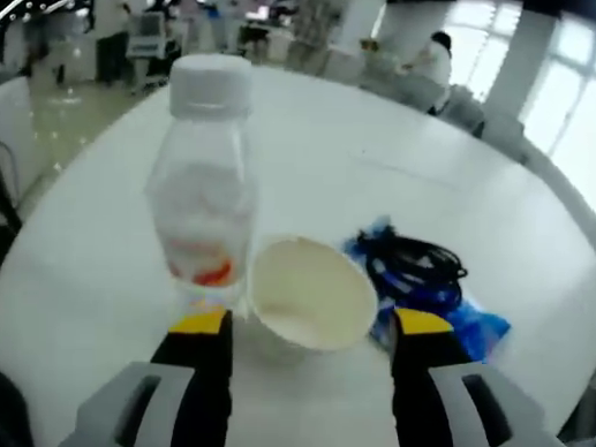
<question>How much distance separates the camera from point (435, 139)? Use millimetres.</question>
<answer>approximately 423 millimetres</answer>
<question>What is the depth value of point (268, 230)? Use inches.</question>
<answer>approximately 9.0 inches</answer>
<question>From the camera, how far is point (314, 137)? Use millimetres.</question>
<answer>approximately 342 millimetres</answer>
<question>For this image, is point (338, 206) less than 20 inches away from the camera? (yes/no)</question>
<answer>yes</answer>
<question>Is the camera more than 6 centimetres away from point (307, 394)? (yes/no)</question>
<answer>yes</answer>
